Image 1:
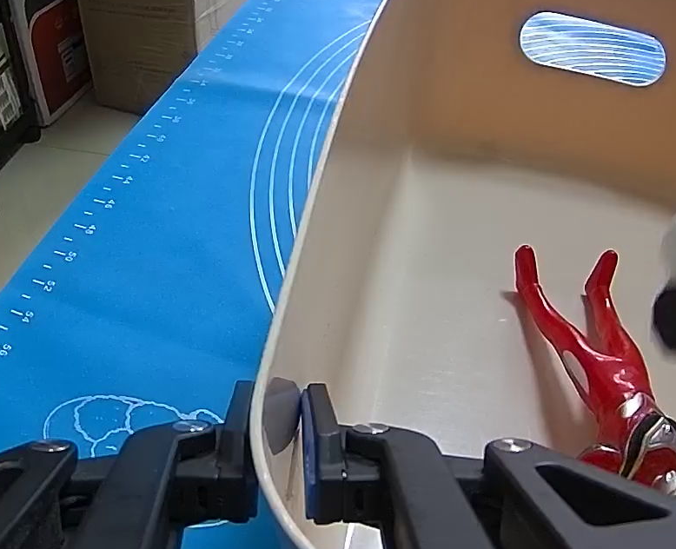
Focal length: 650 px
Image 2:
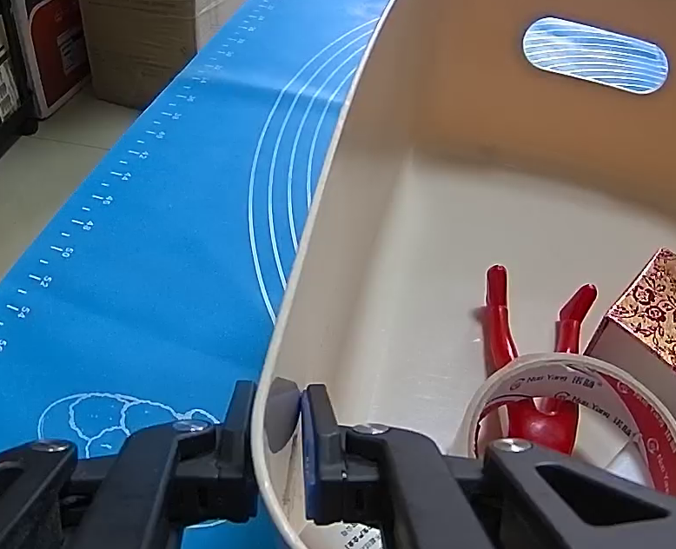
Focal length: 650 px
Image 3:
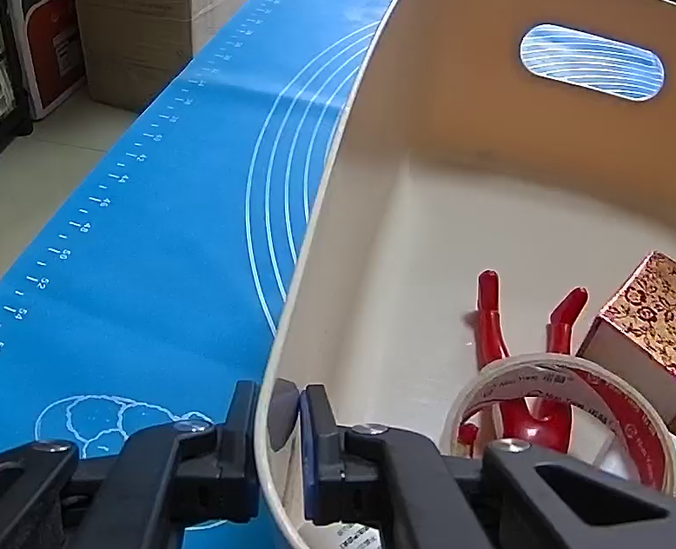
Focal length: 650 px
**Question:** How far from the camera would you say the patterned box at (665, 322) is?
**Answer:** 234 mm.

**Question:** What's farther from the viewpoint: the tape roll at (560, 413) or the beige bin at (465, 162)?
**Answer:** The beige bin.

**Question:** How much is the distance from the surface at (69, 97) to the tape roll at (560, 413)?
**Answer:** 1128 mm.

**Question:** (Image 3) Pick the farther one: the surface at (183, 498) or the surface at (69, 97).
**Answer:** The surface at (69, 97).

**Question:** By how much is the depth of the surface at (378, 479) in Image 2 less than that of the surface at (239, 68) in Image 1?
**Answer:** 310 mm.

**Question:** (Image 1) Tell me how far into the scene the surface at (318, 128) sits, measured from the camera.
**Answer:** 360 mm.

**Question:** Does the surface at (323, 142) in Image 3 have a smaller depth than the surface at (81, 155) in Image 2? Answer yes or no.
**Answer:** Yes.

